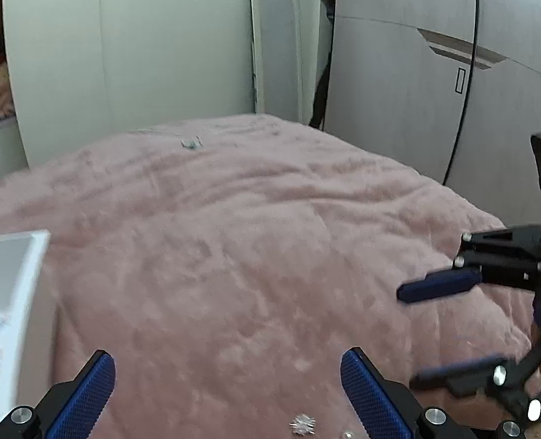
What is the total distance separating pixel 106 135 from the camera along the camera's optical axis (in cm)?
115.3

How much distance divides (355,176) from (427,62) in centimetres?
132.2

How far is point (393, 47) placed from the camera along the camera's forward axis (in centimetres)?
148.9

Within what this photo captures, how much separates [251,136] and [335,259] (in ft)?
1.498

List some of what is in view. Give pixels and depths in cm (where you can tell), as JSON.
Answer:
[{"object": "pink fluffy blanket", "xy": [222, 250], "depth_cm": 38.9}, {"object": "mirror", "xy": [275, 33]}]

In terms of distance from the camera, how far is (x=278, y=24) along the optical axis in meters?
1.578

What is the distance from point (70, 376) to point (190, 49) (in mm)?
1456

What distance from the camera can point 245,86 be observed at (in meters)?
1.613

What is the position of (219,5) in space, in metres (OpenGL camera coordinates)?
(-0.200, 1.096, -1.270)

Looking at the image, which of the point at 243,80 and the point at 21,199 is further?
the point at 243,80

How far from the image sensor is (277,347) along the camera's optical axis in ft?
0.912

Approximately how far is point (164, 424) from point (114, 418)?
4.3 cm

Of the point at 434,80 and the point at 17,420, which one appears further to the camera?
the point at 434,80

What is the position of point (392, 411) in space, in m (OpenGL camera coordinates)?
(0.038, -0.053, -0.072)

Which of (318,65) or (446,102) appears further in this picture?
(318,65)

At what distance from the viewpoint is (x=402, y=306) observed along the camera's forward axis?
0.334m

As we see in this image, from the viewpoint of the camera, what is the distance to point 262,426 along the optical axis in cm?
20.9

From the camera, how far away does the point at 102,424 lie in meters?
0.178
